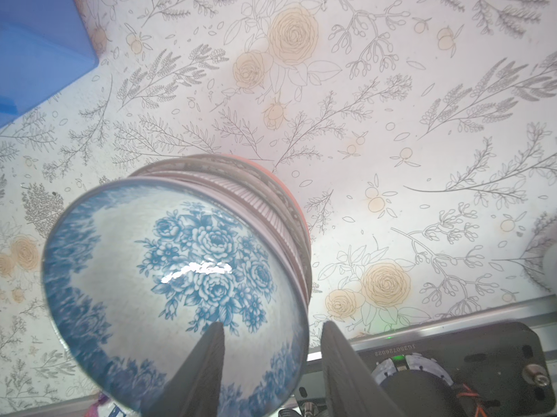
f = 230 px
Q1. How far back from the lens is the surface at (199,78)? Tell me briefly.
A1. The depth is 19.6cm.

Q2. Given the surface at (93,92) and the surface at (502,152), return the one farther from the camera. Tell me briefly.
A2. the surface at (93,92)

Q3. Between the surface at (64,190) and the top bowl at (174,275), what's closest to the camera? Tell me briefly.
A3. The top bowl at (174,275).

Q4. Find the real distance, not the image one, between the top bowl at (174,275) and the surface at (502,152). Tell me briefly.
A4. It comes to 23.9cm.

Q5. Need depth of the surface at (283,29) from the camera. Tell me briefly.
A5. That's 17.9cm.

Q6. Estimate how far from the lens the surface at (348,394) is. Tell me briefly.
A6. Estimated at 6.6cm.

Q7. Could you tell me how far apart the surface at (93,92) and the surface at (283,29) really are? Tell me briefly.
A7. Close to 18.4cm.

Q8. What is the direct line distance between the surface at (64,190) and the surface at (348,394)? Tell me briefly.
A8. About 30.7cm.

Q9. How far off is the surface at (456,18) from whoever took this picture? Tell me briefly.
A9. 16.1cm from the camera.

